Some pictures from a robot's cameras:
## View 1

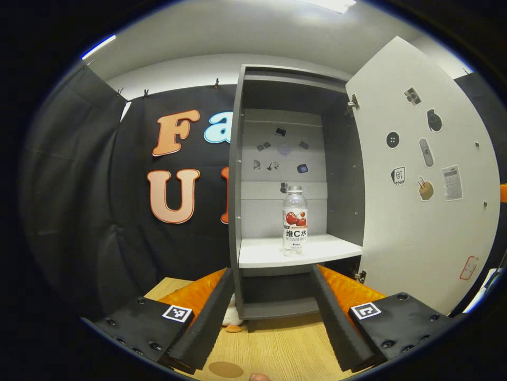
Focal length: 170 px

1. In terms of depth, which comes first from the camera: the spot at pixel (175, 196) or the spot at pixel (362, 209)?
The spot at pixel (362, 209)
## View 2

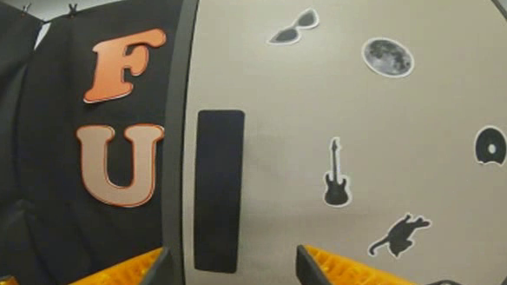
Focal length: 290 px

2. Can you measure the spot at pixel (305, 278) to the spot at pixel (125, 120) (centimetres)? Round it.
55 cm
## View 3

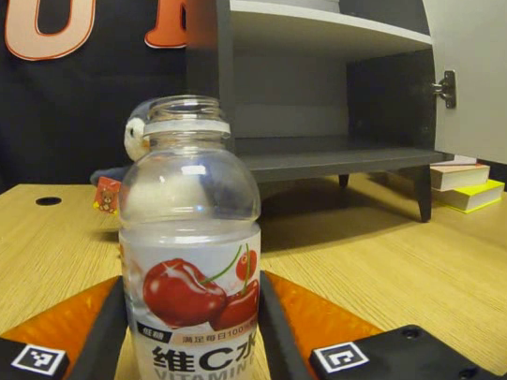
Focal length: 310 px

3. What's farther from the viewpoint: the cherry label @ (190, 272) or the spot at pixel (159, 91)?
The spot at pixel (159, 91)
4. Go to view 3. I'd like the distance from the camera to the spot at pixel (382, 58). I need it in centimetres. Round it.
50 cm
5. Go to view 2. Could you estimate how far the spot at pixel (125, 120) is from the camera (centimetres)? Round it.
55 cm
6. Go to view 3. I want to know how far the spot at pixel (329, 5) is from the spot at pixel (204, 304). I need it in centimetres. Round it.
74 cm
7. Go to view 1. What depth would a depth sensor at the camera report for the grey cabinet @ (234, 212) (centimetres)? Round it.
37 cm
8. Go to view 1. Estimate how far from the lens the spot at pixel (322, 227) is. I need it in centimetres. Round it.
65 cm
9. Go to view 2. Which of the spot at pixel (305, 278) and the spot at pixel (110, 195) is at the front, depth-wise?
The spot at pixel (305, 278)
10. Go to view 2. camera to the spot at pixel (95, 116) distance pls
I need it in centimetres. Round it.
56 cm
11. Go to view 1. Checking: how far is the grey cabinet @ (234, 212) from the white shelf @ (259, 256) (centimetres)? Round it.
15 cm
